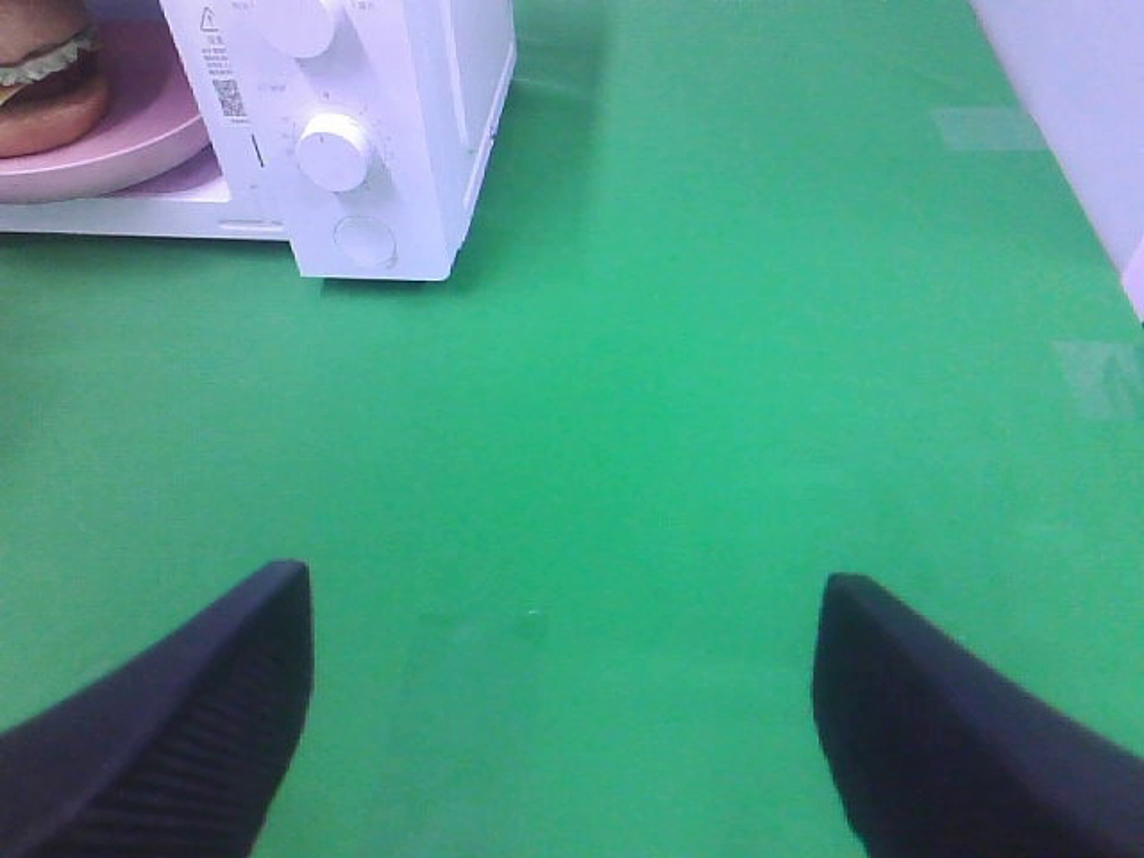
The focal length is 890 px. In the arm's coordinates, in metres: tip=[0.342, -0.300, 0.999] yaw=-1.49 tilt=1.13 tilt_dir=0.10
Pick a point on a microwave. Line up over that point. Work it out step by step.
Microwave: pixel (395, 126)
Where the gripper would land: below the picture
Error right in the picture ≈ -0.090 m
Error up in the picture ≈ 0.355 m
Picture right, in the arm's axes = (cos(yaw), sin(yaw)) = (cos(-1.49), sin(-1.49)) = (0.081, -0.997)
Picture up, in the arm's axes = (-sin(yaw), cos(yaw)) = (0.997, 0.081)
Move = error right × picture right + error up × picture up = -0.090 × (0.081, -0.997) + 0.355 × (0.997, 0.081) = (0.347, 0.118) m
New position = tip + move = (0.342, -0.300) + (0.347, 0.118) = (0.689, -0.182) m
Length of the move = √(0.347² + 0.118²) = 0.367 m
Lined up already (within 0.02 m)? 0.367 ≥ 0.02, so no
